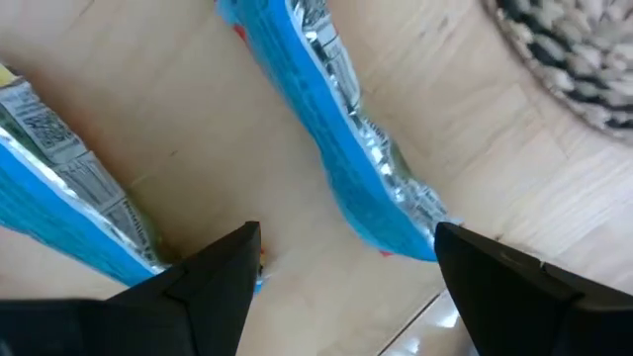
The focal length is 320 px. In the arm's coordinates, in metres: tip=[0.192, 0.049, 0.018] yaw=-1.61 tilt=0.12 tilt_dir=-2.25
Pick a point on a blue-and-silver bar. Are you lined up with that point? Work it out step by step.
Blue-and-silver bar: at (340, 157)
Going straight down, the gripper lands at: (343, 217)
Error right in the image ~ -0.002 m
Error up in the image ~ 0.026 m
Image right, in the arm's axes = (cos(yaw), sin(yaw)) = (cos(-1.61), sin(-1.61)) = (-0.039, -0.999)
Image up, in the arm's axes = (-sin(yaw), cos(yaw)) = (0.999, -0.039)
Move = error right * image right + error up * image up = -0.002 * (-0.039, -0.999) + 0.026 * (0.999, -0.039) = (0.026, 0.001) m
New position = tip + move = (0.192, 0.049) + (0.026, 0.001) = (0.218, 0.050) m
Length of the move = sqrt(0.026**2 + 0.001**2) = 0.026 m
Lined up (within 0.02 m)? 0.026 >= 0.02, so no
